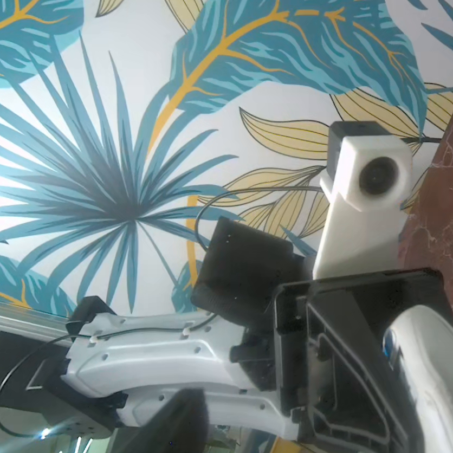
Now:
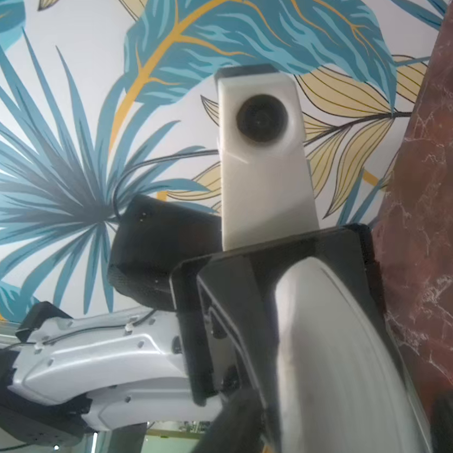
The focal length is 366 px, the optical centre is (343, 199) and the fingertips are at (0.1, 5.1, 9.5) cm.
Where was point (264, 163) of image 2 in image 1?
[371, 212]
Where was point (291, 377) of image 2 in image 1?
[452, 418]
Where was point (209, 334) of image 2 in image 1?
[312, 355]
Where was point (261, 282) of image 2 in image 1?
[370, 317]
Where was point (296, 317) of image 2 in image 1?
[430, 361]
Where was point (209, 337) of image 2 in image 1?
[311, 358]
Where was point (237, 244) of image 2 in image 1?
[327, 275]
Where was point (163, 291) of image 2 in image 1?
[244, 308]
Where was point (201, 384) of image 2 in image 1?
[288, 397]
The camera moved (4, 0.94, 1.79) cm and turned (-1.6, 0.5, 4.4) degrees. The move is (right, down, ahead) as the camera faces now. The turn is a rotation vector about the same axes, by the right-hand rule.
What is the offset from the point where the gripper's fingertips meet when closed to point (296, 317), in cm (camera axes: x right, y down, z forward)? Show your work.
Same point in image 1: (430, 361)
Lens distortion: small
With the camera's turn undone = (430, 361) rotated by (1.6, -0.5, -4.4) degrees = (437, 342)
Disparity in x = 437 - 296 = 141 px
Pixels from centre = 437 - 343 = 94 px
Depth = (focal length * move right - pixels from centre * move ahead) / disparity = (366 * 4 - 94 * 1.79) / 141 = (1464 - 168.26) / 141 = 1295.74 / 141 = 9.2 cm
Right of the camera: about -1.2 cm
Down from the camera: about 2.8 cm
Offset = (right, down, depth) - fingertips = (-1.2, 2.8, 9.2) - (0.1, 5.1, 9.5) = (-1.3, -2.3, -0.3) cm
If I closed now, would that point be between the fingertips? no
